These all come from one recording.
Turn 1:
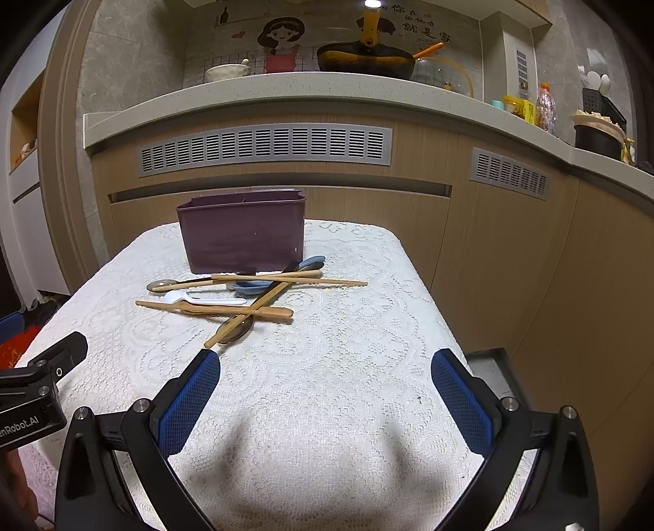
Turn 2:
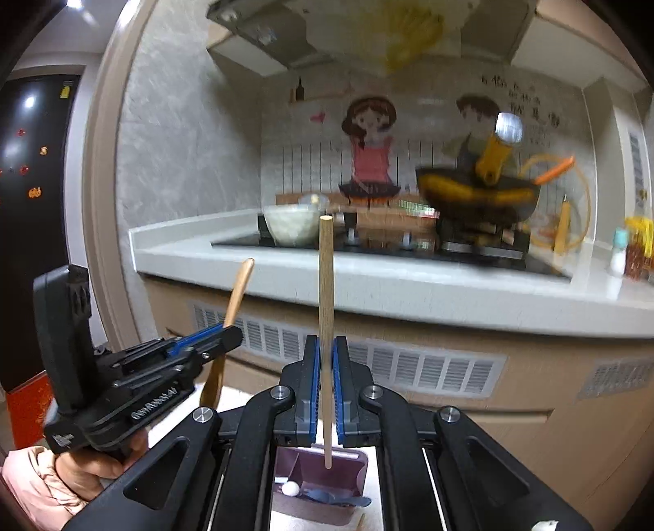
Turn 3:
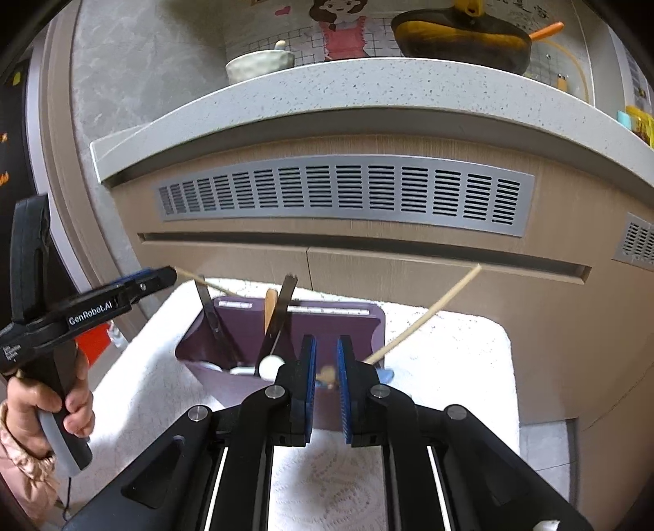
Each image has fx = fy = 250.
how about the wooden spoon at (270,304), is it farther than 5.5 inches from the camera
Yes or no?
yes
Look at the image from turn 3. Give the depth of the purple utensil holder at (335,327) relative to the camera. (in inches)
9.3
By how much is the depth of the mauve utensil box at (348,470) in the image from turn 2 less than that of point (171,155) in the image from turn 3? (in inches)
2.1
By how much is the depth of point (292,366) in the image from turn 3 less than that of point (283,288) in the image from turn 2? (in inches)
9.9
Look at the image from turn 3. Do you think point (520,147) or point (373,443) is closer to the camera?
point (373,443)
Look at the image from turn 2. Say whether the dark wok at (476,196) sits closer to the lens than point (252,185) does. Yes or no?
yes
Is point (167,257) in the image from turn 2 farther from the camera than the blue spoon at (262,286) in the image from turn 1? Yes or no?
yes
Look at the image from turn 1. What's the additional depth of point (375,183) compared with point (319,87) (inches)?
5.1
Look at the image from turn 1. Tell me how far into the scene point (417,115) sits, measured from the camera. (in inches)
16.3
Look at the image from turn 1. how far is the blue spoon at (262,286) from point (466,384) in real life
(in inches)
11.1
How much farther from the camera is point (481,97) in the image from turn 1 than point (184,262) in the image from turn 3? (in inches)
11.3
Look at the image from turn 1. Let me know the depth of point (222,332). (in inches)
9.2
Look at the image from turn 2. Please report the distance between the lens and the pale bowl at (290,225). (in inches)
16.9
